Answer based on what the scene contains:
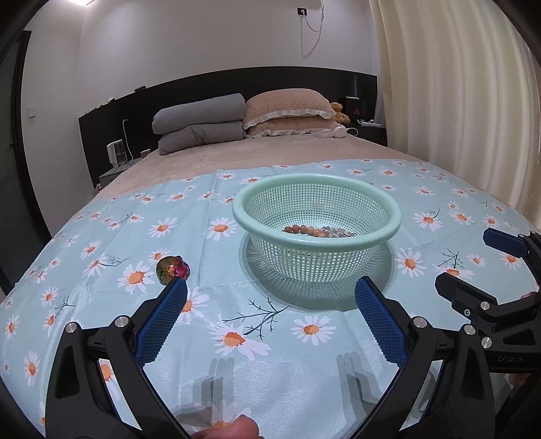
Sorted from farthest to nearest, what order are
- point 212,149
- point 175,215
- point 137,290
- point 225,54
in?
point 225,54, point 212,149, point 175,215, point 137,290

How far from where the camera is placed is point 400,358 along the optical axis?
50 mm

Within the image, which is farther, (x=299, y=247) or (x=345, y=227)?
(x=345, y=227)

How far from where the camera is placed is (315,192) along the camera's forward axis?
34.0 centimetres

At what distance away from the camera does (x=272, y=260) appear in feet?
0.71

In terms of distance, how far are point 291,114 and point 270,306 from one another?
1353 mm

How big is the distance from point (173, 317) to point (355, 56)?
2.32m

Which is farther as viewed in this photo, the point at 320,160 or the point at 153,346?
the point at 320,160

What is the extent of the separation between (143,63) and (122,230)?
1.83 meters

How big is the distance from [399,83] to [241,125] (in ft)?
4.22

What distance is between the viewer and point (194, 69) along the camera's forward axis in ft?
4.39

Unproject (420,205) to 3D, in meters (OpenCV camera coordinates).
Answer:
(0.316, -0.029, 0.357)

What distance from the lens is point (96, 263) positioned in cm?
25.1

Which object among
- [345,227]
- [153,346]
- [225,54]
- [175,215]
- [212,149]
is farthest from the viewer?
[225,54]

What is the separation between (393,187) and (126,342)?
1.781 ft

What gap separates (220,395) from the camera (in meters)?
0.12

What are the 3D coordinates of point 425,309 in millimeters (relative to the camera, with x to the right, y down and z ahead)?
(175, 101, 169)

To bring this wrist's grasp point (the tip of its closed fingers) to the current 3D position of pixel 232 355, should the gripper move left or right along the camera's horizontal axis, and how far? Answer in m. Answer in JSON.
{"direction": "left", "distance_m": 0.034}

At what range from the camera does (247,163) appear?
0.70 meters

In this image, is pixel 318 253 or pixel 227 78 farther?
pixel 227 78

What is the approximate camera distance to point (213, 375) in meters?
0.14

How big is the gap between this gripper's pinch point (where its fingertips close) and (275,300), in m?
0.10

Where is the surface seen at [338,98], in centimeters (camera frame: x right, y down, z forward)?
(62.9, -112.0, 162.1)

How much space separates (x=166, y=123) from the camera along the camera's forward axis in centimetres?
112.7

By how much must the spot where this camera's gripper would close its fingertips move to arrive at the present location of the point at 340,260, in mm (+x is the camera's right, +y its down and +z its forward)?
(65, 2, 50)

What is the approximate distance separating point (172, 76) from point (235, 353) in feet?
6.40

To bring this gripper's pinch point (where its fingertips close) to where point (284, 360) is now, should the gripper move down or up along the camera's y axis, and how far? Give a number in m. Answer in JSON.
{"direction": "down", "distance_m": 0.087}
